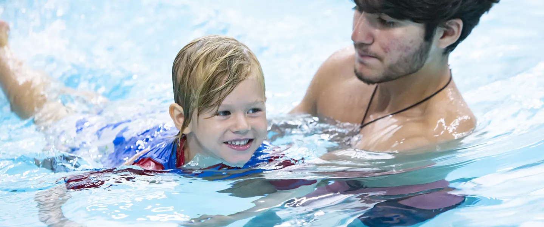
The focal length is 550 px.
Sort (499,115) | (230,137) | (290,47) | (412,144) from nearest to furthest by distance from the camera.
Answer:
(230,137)
(412,144)
(499,115)
(290,47)

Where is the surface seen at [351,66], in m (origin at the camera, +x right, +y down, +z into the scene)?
(0.50, -0.30, 3.48)

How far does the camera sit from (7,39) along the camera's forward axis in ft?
13.1

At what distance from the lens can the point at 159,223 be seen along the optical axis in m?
2.20

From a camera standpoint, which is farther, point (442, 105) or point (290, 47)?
point (290, 47)

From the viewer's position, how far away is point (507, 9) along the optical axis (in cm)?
603

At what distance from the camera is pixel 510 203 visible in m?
2.36

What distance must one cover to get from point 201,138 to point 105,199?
0.48m

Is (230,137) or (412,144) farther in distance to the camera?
(412,144)

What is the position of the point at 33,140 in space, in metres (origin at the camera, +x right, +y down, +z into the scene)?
(-1.51, 0.17, 3.50)

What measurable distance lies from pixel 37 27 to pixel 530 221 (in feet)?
16.5

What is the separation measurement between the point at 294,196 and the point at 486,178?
92 centimetres

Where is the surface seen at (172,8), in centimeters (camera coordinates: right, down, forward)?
(-113, -119, 632)

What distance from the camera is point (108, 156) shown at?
10.1 ft

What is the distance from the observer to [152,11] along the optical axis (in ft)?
20.5

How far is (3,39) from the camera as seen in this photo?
13.0ft

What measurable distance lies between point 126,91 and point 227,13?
2.08 metres

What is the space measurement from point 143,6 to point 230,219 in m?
4.61

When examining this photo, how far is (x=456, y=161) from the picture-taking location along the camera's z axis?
8.91 ft

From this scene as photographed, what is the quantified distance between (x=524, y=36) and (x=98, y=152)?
391cm

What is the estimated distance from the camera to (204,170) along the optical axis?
2.52 metres

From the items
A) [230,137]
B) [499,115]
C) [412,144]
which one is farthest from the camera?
[499,115]
